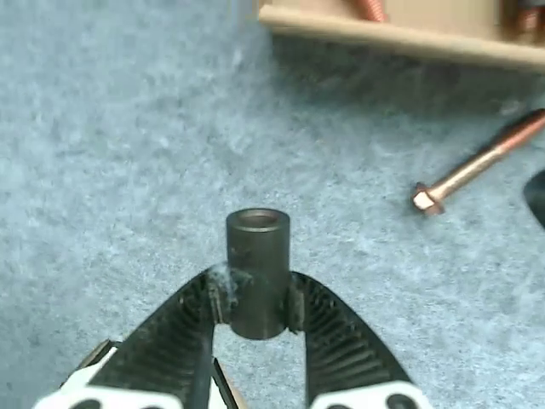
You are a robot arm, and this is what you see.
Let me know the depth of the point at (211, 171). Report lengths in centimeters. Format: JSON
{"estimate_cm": 20.8}
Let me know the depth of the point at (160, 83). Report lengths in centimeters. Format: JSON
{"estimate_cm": 19.3}
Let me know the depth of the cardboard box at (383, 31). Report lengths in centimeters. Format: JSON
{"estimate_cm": 13.3}
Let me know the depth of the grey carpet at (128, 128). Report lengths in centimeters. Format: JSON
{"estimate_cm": 20.3}
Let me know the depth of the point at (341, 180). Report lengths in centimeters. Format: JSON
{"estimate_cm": 20.6}
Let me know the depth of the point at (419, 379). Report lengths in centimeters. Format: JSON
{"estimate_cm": 24.6}
